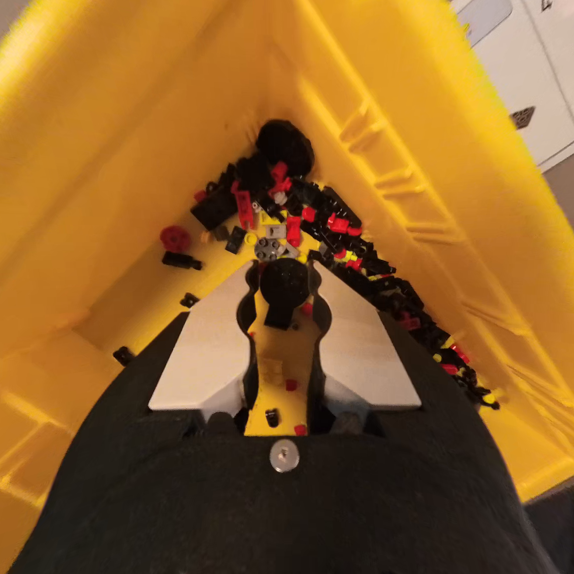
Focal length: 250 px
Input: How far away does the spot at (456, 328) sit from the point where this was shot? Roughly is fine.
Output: Its depth is about 14 centimetres.
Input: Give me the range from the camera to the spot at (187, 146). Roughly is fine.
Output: The camera is 10 centimetres from the spot at (187, 146).
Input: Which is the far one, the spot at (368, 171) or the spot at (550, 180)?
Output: The spot at (550, 180) lies farther out.
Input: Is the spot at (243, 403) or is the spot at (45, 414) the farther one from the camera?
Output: Probably the spot at (45, 414).
